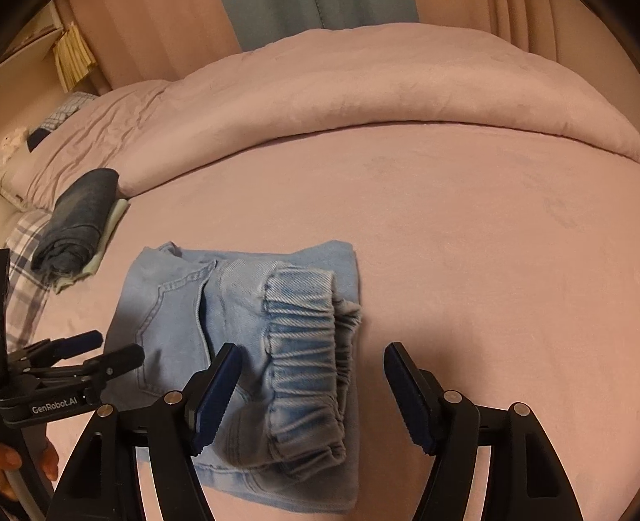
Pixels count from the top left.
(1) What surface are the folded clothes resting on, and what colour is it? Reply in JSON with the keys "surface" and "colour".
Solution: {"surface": "bed", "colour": "pink"}
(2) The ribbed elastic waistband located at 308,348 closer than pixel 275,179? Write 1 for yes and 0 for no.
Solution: 1
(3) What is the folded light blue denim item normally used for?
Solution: Wearing as clothing
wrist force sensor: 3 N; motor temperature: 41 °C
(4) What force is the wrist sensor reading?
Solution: 3 N
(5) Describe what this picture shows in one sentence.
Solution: Black gripper jaws are held over a pink bed with a folded piece of light blue denim clothing on it, and more folded fabric lies off to the left.
